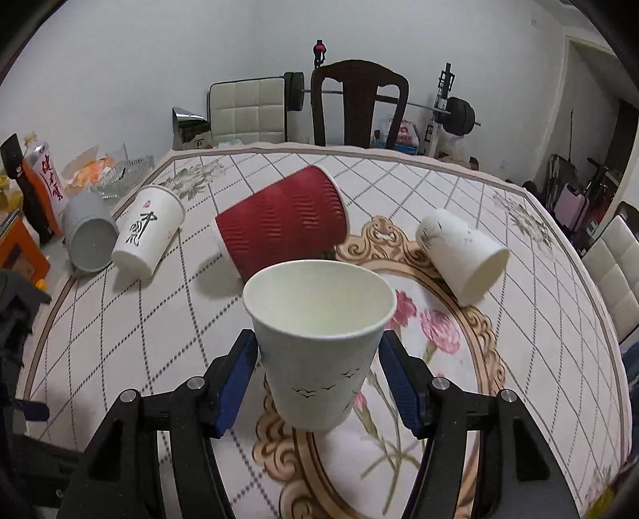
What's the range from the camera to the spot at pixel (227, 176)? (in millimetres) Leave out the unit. 365
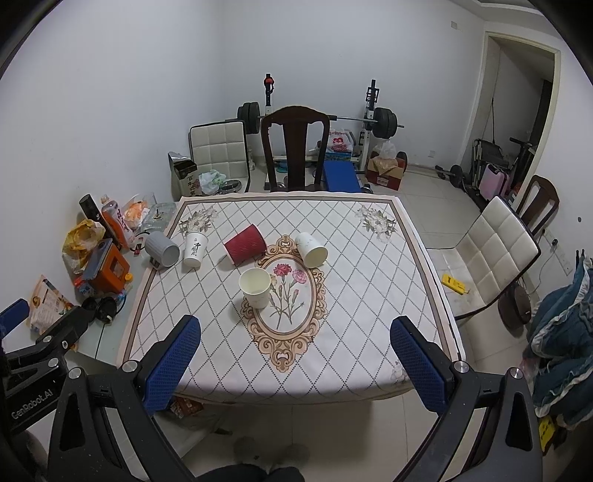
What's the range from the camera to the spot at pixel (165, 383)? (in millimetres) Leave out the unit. 75
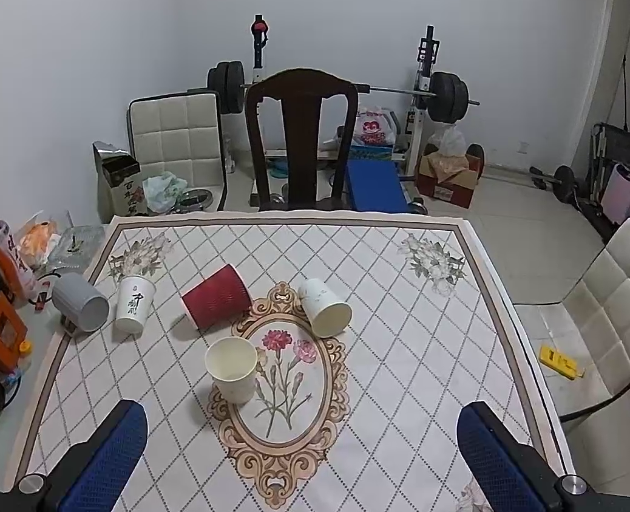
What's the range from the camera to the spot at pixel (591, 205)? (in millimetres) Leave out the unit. 2398
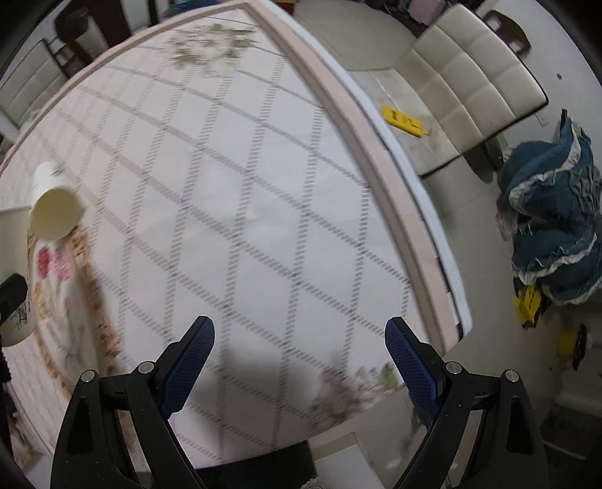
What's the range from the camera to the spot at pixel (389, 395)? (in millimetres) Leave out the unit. 204
